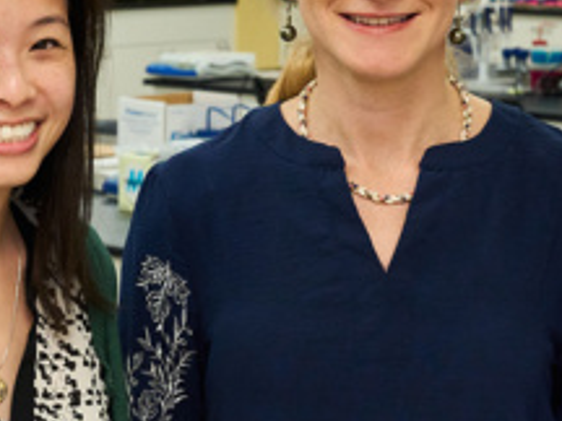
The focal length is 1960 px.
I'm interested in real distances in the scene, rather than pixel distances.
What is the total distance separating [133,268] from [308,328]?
219 mm

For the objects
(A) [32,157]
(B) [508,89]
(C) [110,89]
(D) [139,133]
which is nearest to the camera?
(A) [32,157]

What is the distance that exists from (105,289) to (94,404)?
131 mm

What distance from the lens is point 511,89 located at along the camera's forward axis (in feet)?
24.1

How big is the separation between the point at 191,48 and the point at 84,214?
8.10m

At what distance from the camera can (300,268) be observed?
1870 mm

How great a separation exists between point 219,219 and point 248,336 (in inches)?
5.2

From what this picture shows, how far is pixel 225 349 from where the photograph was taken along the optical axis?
185 centimetres

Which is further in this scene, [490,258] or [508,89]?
[508,89]

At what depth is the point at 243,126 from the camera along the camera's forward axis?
2.00 metres

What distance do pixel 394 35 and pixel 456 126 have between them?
0.14 metres

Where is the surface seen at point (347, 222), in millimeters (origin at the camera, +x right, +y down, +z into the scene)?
(64, 11, 1889)

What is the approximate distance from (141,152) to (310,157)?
3034mm

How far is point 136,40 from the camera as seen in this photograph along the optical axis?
31.7ft

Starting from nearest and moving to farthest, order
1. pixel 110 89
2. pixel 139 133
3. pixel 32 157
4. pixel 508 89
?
pixel 32 157, pixel 139 133, pixel 508 89, pixel 110 89

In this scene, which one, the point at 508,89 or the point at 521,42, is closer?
the point at 508,89

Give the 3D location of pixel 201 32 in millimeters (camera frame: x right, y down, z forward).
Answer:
(-405, -912, 10054)

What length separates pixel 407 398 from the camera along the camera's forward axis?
5.98 feet

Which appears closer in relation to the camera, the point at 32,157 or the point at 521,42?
the point at 32,157

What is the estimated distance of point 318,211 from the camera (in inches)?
74.7

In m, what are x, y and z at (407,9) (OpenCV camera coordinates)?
(0.12, -0.19, 1.85)

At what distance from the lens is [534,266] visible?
187 centimetres

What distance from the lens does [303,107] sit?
199cm
